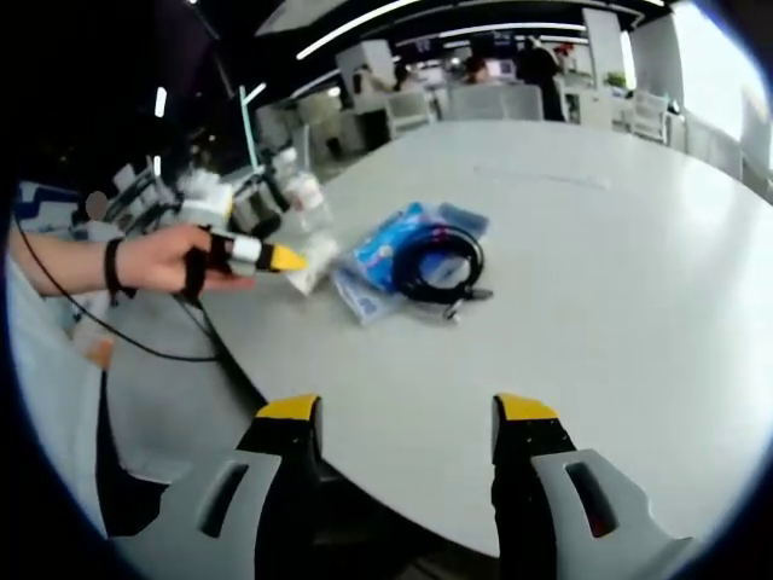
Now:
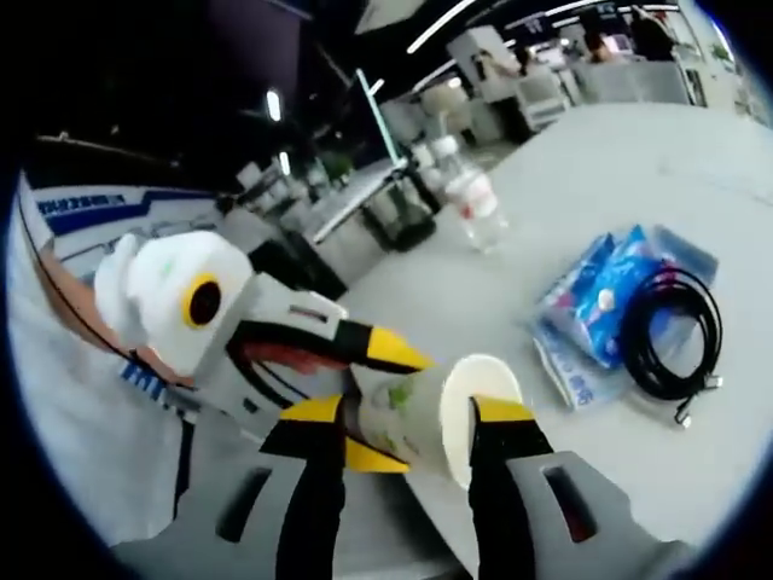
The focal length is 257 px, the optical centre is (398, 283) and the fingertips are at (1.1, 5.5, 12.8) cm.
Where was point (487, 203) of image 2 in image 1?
[314, 198]
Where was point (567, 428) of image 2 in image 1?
[361, 332]
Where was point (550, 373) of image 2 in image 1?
[344, 298]
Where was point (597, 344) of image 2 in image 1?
[375, 278]
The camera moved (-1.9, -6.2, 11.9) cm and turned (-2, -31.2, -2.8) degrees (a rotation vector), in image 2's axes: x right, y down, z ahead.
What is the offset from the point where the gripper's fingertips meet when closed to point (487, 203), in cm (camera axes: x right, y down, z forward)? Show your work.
Same point in image 1: (314, 198)
Lens distortion: too large to triangulate
Depth ≈ 31.0 cm
Right of the camera ≈ 11.5 cm
Down from the camera ≈ -10.5 cm
Offset = (right, down, depth) - fingertips = (11.5, -10.5, 31.0) - (1.1, 5.5, 12.8) = (10.4, -16.0, 18.2) cm
Would closing now pinch that exact spot? no
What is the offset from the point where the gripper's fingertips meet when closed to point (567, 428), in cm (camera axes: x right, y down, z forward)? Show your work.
Same point in image 1: (361, 332)
Lens distortion: too large to triangulate
Depth ≈ 13.9 cm
Right of the camera ≈ 12.6 cm
Down from the camera ≈ 10.9 cm
Offset = (right, down, depth) - fingertips = (12.6, 10.9, 13.9) - (1.1, 5.5, 12.8) = (11.5, 5.4, 1.1) cm
Would closing now pinch that exact spot? no
